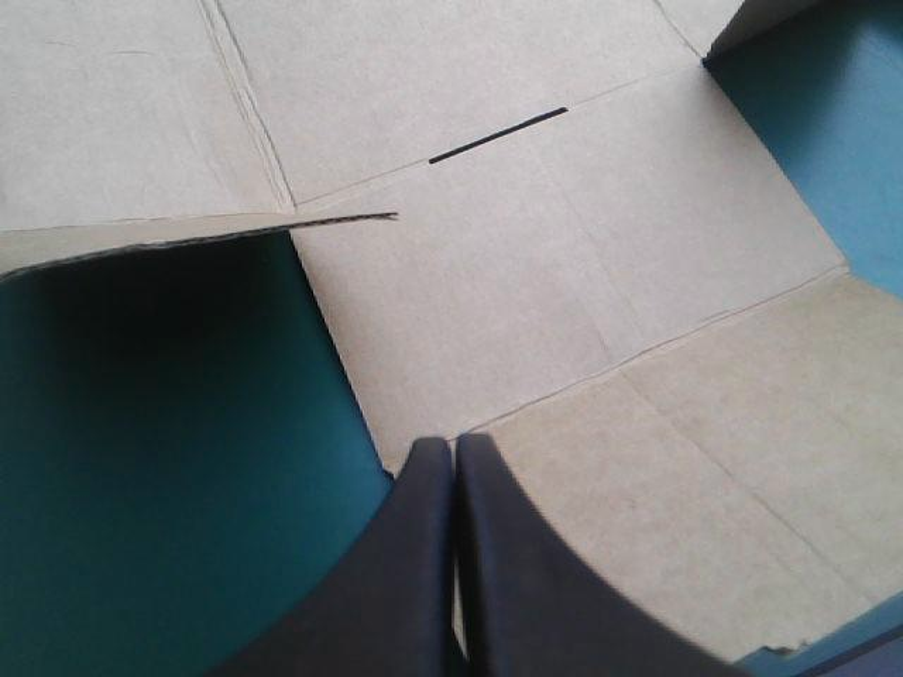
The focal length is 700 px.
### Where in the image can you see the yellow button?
I'd need a view that shows the yellow button, and this one doesn't.

### In the wrist view, how should the gripper be shifted to sit in line with the narrow slit at <497, 134>? A rough figure will do.
Move the gripper 2 cm right and 4 cm up.

